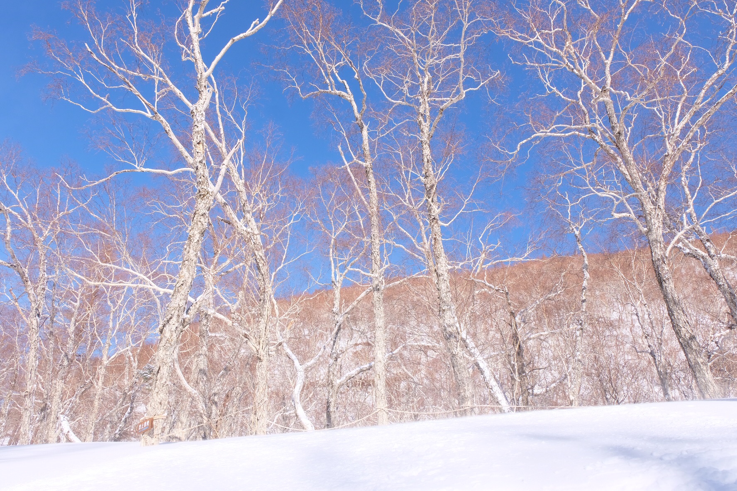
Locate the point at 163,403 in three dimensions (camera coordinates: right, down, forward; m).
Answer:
(-2.38, 1.84, 4.57)

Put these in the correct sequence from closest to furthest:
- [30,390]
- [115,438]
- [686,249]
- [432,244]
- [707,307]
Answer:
[432,244], [686,249], [30,390], [115,438], [707,307]

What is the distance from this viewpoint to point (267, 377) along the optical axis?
7715mm

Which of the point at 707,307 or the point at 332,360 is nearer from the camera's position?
the point at 332,360

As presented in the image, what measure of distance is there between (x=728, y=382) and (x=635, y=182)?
1028 cm

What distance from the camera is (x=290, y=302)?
13234 mm

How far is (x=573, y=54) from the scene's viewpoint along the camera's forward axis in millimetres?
9078

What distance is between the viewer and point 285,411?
13.5 m

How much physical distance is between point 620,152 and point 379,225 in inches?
219

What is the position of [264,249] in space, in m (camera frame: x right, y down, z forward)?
(-2.64, 0.11, 10.03)

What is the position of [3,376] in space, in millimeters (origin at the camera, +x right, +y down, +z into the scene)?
(-18660, 6694, 20078)

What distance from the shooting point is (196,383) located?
11344 millimetres

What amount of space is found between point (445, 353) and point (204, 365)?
24.2 ft

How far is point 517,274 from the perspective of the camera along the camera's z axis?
52.5 ft

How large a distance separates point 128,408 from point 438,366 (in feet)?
39.5

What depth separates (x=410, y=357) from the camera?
16.7 m

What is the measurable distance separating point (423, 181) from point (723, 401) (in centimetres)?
690

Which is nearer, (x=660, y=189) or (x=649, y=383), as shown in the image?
(x=660, y=189)

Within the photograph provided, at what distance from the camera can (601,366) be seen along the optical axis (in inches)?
575

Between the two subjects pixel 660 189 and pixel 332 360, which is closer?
pixel 660 189

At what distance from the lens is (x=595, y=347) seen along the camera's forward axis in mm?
15133

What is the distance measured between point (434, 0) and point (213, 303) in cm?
979

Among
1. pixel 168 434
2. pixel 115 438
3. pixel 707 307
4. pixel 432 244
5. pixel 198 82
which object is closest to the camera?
pixel 168 434
